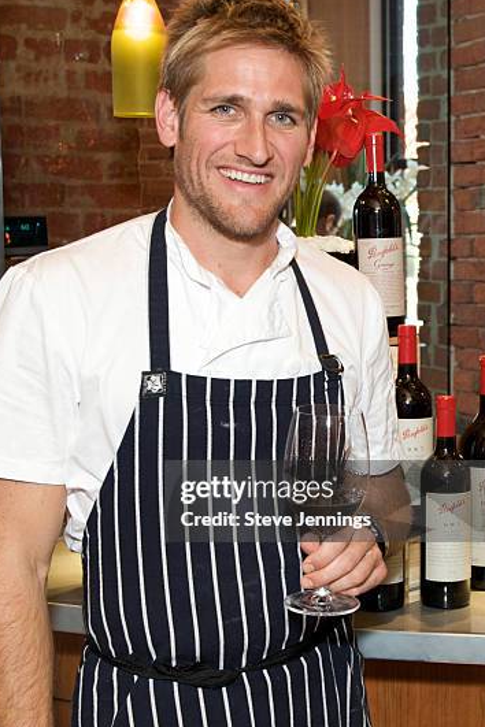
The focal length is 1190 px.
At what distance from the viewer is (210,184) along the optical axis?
159cm

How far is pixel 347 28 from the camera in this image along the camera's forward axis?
548 cm

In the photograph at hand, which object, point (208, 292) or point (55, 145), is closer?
point (208, 292)

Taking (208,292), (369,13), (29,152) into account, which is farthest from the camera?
(369,13)

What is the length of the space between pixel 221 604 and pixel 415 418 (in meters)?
0.58

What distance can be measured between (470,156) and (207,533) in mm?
3397

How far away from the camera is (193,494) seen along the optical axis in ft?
5.05

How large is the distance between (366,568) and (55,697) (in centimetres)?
71

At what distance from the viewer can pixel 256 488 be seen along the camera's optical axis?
61.4 inches

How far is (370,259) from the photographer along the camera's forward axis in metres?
2.06

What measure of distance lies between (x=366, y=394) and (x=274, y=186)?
0.34m

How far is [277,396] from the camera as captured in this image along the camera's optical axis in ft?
5.24

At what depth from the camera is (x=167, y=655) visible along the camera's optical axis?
1.52 metres

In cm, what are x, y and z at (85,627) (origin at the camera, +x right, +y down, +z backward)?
(-21, 35, -159)

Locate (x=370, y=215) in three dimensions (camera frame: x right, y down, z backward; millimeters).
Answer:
(220, -254, -2045)

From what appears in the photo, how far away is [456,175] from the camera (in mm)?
4724

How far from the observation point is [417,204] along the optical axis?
490 centimetres

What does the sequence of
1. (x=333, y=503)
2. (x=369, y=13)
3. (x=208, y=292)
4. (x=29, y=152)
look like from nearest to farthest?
(x=333, y=503) → (x=208, y=292) → (x=29, y=152) → (x=369, y=13)

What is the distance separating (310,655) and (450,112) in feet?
11.4

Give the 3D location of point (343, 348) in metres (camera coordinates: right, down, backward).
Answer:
(0.14, -0.02, -1.69)

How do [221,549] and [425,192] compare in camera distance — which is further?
[425,192]

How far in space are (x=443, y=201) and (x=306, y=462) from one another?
3544 millimetres

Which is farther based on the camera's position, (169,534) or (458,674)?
(458,674)
